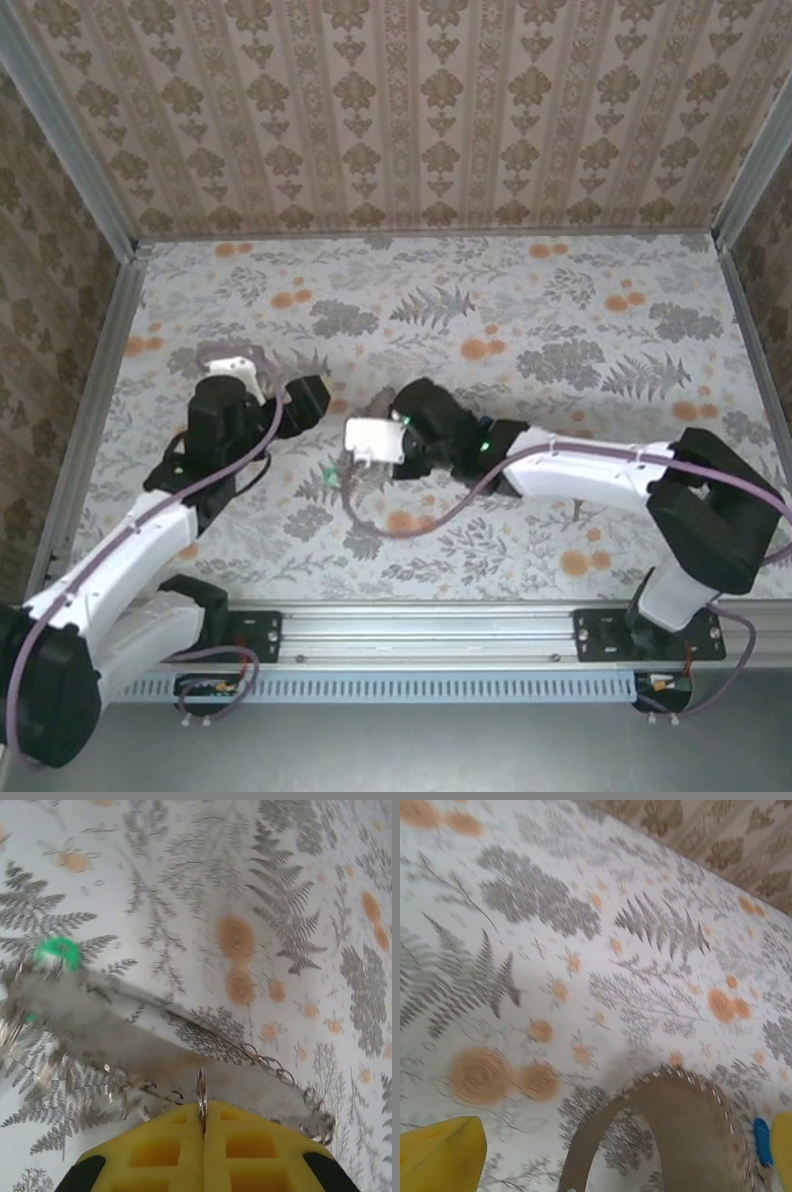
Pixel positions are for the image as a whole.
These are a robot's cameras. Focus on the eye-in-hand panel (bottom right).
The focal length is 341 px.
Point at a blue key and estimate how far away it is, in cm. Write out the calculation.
Pixel: (762, 1142)
Edge pixels: (759, 1117), (766, 1166)
Size in the image = sqrt((766 - 759)^2 + (1166 - 1117)^2) = 49 px
Physical size ≈ 4.8 cm
Depth = focal length * physical size / size in the image = 341 * 4.8 / 49 = 33.4 cm
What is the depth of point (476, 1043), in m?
0.235
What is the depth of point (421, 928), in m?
0.249
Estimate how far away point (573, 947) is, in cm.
32.5
